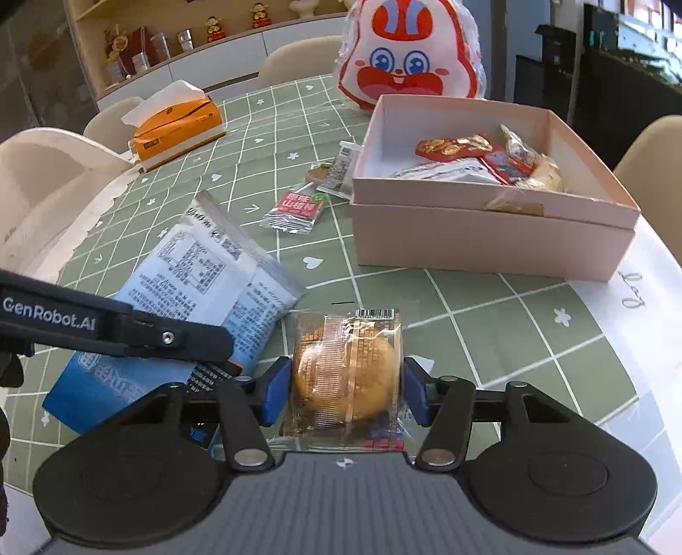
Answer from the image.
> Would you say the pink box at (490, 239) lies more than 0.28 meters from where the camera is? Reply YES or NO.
NO
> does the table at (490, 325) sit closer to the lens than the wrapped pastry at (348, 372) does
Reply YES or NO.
NO
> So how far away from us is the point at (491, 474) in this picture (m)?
0.047 meters.
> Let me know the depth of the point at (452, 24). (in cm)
I'd estimate 28.9 centimeters.
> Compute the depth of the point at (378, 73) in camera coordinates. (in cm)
Around 36.7 centimeters.
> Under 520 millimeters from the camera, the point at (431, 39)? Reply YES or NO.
YES
